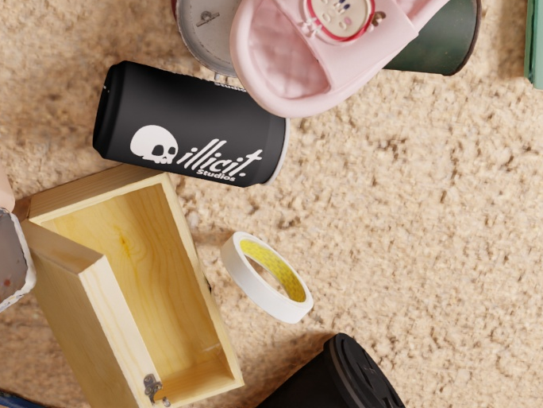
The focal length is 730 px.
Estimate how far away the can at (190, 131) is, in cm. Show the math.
Endpoints: (96, 108), (285, 150)
Real size ~ 15.7 cm
Size in pixels = sqrt((285 - 96)**2 + (150 - 108)**2) = 194 px
Depth = focal length * real size / size in pixels = 730 * 15.7 / 194 = 59.1 cm
